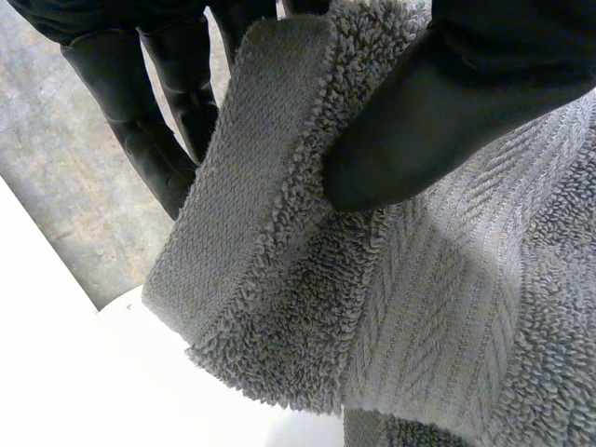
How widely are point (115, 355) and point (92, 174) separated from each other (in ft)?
1.024

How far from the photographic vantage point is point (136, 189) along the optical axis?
612mm

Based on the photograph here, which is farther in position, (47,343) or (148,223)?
(148,223)

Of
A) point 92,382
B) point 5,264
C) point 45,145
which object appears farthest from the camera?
point 45,145

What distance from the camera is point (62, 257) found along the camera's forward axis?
0.611 m

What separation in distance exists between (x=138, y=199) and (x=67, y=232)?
0.128m

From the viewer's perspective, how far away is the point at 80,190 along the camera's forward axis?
1.949 feet

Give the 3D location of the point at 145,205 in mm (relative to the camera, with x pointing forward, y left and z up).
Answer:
(621, 261, 36)

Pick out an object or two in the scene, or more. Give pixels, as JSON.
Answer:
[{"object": "towel", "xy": [280, 233]}]

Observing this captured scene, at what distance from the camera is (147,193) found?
24.26 inches

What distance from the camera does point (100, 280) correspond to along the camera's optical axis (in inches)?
24.96

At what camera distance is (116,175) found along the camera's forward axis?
0.600 m

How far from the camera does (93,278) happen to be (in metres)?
0.630

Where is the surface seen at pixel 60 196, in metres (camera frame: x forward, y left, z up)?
(0.590, 0.387, 0.050)

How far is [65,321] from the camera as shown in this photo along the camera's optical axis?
21.01 inches

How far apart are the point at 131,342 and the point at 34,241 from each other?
0.262m

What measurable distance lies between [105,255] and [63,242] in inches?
2.67

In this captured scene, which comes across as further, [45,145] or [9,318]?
[45,145]
